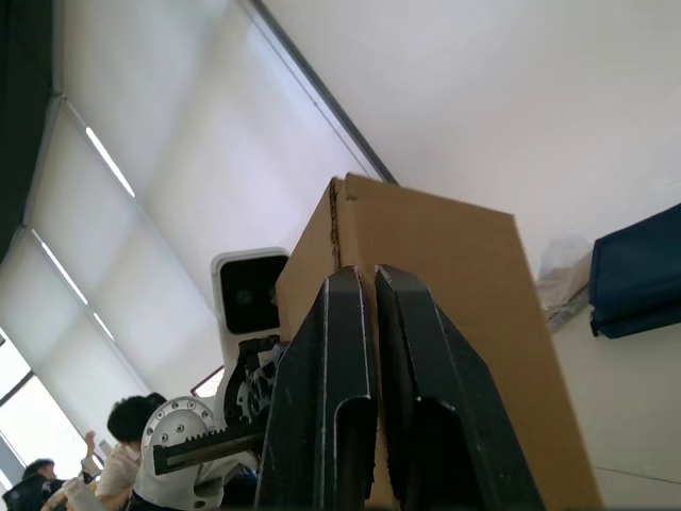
For my depth test, please say which of point (x=409, y=325) and point (x=558, y=380) is the farther object.
Point (x=558, y=380) is farther.
Estimate, in the real 3D scene, the distance from point (x=553, y=415) to point (x=220, y=496). I need it in cm.
Looks like 24.2 centimetres.
Let me know the depth of point (x=540, y=373). I need it in cm.
Close to 11.8 centimetres.
Could you estimate how far point (x=220, y=496) is from the camera, in cm?
Point (x=220, y=496) sits about 27.4 centimetres away.
Compute the depth of point (x=326, y=249) in camera coordinates. I need it in cm.
Its depth is about 12.3 centimetres.
